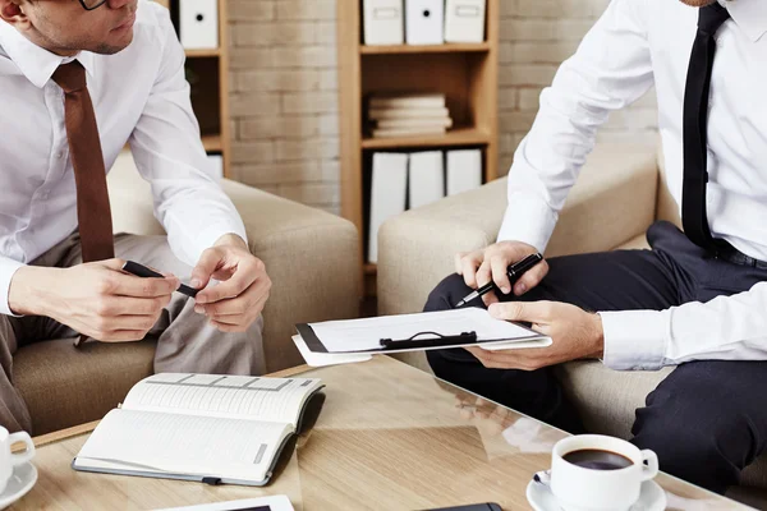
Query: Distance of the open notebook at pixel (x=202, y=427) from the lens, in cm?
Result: Roughly 146.3 centimetres from the viewpoint.
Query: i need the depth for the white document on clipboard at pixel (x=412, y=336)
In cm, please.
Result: I'd say 144.6 centimetres.
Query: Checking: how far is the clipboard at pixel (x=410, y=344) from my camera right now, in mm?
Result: Estimated at 1415 millimetres.
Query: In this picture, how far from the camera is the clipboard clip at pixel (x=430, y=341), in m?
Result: Approximately 1.424 metres.
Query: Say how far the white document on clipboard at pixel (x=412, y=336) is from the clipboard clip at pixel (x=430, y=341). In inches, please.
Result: The distance is about 1.1 inches.
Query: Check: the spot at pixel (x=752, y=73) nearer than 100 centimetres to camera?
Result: No
